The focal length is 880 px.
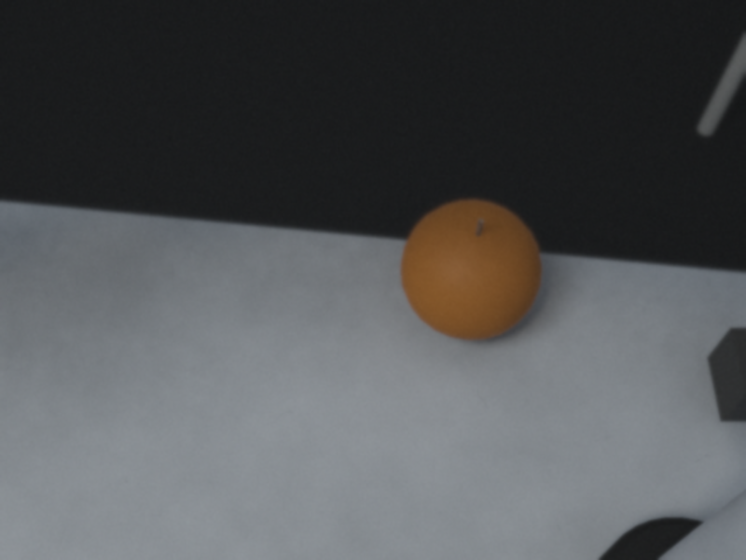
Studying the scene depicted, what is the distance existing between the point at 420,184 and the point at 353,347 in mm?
1064

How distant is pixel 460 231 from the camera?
0.38 meters

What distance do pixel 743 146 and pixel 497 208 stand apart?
1277 millimetres

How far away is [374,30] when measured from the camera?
64.71 inches

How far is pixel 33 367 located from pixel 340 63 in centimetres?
126.8

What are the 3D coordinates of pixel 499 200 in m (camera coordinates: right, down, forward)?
(0.208, -0.131, 1.449)

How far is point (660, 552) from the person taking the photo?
0.34 meters

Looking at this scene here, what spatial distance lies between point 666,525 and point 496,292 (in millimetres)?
115

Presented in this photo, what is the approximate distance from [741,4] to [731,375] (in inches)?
60.11

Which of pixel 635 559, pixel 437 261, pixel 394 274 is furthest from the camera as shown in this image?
pixel 394 274

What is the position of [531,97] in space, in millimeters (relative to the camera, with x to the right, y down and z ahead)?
(281, -324, 1564)

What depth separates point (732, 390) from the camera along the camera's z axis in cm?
39.0

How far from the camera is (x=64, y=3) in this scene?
1668 millimetres

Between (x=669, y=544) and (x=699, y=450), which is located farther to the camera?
(x=699, y=450)

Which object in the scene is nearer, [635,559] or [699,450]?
[635,559]

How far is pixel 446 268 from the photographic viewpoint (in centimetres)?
37.9

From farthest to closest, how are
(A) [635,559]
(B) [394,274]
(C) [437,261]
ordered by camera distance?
(B) [394,274] → (C) [437,261] → (A) [635,559]

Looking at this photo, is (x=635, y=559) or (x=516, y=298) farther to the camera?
(x=516, y=298)

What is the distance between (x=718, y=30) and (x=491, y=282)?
1.49 m

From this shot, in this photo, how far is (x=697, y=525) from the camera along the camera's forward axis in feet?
1.13

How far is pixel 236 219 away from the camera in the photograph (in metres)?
1.42

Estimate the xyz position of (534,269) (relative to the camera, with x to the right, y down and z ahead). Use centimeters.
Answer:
(7.2, -0.5, 38.9)

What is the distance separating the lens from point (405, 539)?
374 millimetres
